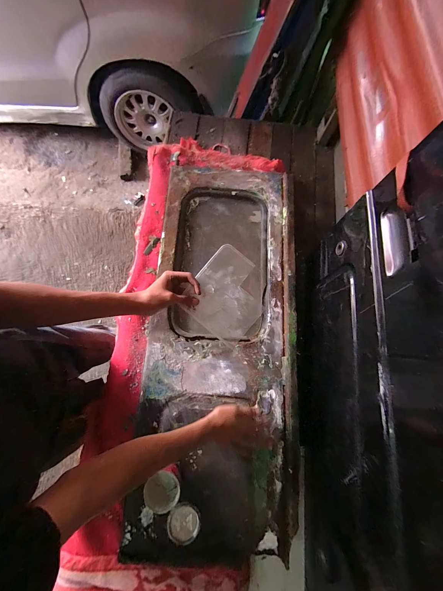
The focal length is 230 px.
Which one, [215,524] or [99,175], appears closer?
[215,524]

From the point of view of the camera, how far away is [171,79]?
1.259 m

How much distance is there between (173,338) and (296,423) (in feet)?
1.196

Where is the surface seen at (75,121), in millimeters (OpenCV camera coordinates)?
(-935, -1108, 1501)

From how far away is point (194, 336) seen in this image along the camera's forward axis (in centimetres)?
61.3

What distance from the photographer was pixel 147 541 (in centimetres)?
49.2

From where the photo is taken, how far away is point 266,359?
1.979ft

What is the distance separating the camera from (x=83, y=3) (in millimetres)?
973

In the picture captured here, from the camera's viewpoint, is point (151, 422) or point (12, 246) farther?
point (12, 246)

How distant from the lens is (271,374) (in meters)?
0.595

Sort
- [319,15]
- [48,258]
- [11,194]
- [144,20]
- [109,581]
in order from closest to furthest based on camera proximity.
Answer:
[109,581] → [319,15] → [144,20] → [48,258] → [11,194]

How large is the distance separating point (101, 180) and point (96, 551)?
185.9 centimetres

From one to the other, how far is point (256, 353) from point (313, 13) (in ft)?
3.205

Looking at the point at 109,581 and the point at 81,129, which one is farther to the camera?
the point at 81,129

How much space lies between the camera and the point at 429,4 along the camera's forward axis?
0.451 meters

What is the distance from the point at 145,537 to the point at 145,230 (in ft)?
2.529

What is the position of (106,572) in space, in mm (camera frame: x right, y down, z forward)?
(-254, 611, 511)

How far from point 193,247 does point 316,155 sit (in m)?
0.631

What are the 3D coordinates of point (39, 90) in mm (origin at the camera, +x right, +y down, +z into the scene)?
(-1028, -1153, 1322)

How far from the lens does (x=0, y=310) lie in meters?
0.368

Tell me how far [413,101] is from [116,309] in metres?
0.827

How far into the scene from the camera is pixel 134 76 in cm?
123.4

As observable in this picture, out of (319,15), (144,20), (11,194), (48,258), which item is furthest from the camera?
(11,194)
